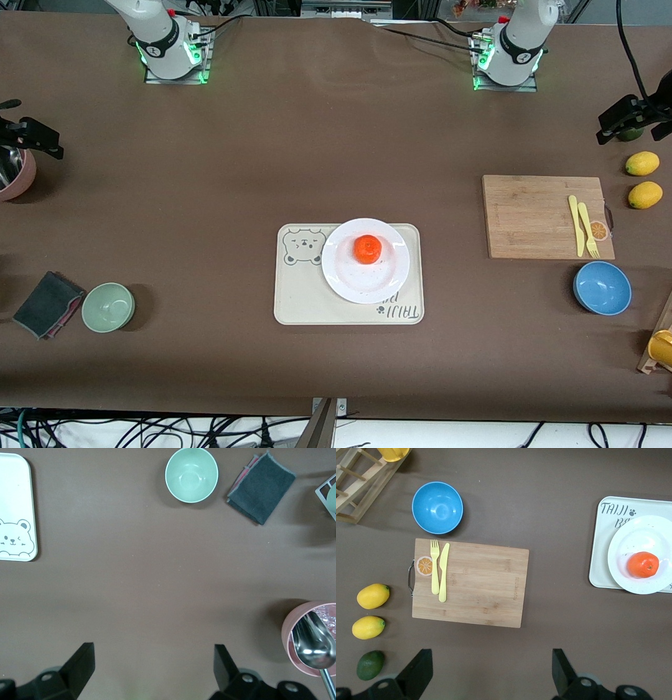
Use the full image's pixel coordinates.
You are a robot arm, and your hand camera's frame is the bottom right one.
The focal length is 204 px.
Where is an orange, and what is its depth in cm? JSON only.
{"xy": [643, 564], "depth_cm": 54.4}
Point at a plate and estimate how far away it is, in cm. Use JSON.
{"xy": [638, 584], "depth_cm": 61.4}
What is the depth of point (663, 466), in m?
0.58
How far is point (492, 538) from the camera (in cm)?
59.8
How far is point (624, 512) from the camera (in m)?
0.59
